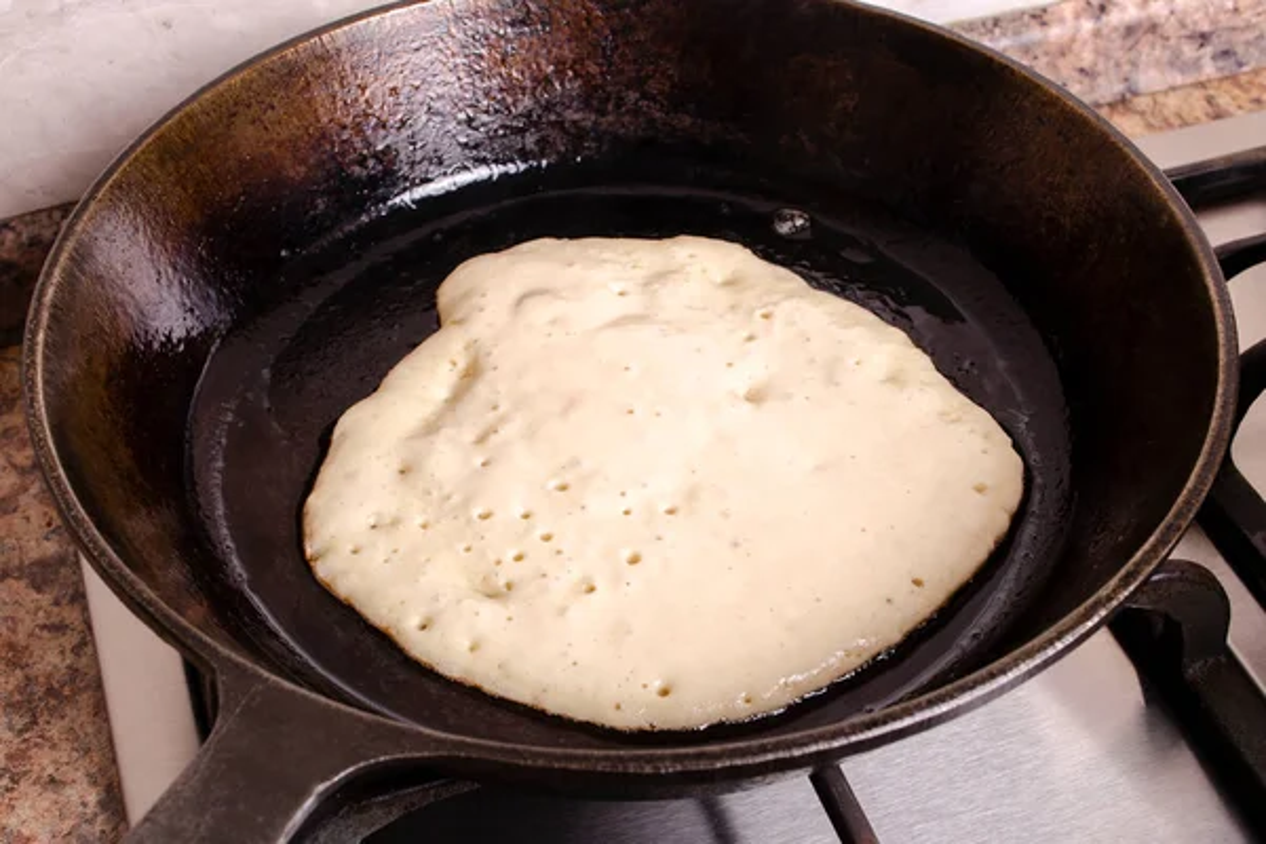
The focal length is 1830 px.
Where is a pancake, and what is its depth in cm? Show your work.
Position in the image: (653, 484)
Edge pixels: (311, 496), (1020, 477)
Span in the image = √((1020 − 311)² + (496 − 477)²) = 709 px
Actual span ≈ 16.0 cm
Depth = focal length × actual span / span in the image = 1830 × 16.0 / 709 = 41.3 cm
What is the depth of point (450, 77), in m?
0.477
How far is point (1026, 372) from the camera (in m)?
0.449
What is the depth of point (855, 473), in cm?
41.5
